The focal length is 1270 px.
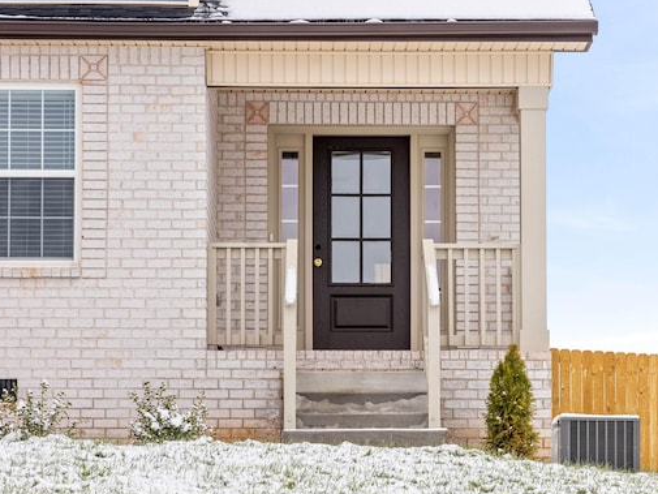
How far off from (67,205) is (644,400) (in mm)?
6740

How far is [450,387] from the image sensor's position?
12.9m

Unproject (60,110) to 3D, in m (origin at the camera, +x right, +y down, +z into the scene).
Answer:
(-2.74, -1.40, 13.02)

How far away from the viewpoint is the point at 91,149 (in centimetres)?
1291

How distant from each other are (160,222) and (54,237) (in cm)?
112

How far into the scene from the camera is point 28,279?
1291 cm

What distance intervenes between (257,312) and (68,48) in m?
3.30

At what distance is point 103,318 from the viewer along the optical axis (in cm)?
1285

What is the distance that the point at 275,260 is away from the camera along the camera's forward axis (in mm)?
13896

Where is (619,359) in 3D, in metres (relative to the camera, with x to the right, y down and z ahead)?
(3.29, 1.27, 14.27)

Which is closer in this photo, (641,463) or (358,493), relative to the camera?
(358,493)

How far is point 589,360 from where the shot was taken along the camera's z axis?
557 inches

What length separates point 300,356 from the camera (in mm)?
13297

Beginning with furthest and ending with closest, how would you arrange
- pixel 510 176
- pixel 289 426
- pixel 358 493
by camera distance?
pixel 510 176 → pixel 289 426 → pixel 358 493

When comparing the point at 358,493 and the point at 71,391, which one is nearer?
the point at 358,493

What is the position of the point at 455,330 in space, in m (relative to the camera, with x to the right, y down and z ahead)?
(1.43, 0.95, 14.34)

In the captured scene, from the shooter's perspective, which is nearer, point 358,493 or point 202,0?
point 358,493

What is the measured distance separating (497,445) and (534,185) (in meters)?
2.73

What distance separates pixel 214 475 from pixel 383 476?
130cm

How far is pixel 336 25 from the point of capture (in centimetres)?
1251

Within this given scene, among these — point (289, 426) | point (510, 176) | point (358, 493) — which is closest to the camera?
point (358, 493)

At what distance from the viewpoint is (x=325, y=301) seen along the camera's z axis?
14.8m

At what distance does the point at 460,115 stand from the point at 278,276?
9.34 feet
